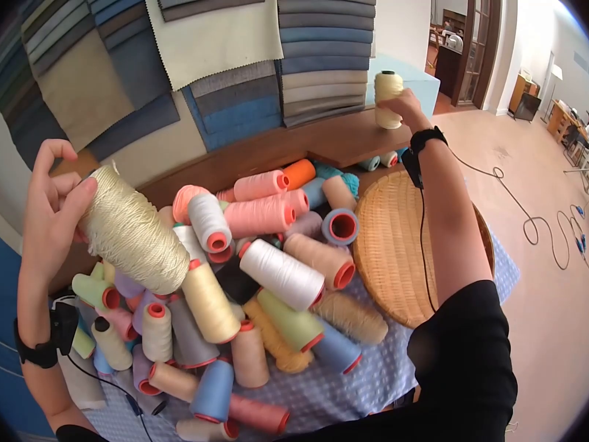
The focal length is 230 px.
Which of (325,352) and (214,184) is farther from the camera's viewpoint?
(214,184)

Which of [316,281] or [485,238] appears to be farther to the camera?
[485,238]

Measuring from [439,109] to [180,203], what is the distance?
3622 millimetres

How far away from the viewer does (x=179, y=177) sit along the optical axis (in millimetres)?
465

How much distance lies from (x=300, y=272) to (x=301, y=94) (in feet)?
1.334

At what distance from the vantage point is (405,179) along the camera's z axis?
42.6cm

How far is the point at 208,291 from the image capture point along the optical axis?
0.249 metres

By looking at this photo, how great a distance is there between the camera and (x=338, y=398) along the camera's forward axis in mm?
269

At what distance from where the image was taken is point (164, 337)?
257 mm

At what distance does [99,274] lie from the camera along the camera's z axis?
1.098 feet

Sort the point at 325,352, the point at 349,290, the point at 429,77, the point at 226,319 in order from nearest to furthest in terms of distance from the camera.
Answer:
1. the point at 226,319
2. the point at 325,352
3. the point at 349,290
4. the point at 429,77

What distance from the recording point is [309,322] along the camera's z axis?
26.9 cm

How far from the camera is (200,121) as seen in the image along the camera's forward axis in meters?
0.434

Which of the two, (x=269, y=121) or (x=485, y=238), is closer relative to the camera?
(x=485, y=238)

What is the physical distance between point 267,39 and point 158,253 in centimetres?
39.6

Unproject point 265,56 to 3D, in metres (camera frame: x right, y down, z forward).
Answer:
(-0.054, -0.313, 0.344)

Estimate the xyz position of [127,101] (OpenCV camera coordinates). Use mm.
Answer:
(-302, -218, 283)

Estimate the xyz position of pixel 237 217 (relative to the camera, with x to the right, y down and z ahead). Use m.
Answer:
(-0.086, -0.006, 0.334)

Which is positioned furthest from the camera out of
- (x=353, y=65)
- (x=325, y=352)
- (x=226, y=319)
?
(x=353, y=65)

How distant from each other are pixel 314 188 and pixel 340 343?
0.973 ft

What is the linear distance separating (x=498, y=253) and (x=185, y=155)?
0.776m

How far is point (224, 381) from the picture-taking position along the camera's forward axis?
0.834ft

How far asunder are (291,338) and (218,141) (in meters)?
0.450
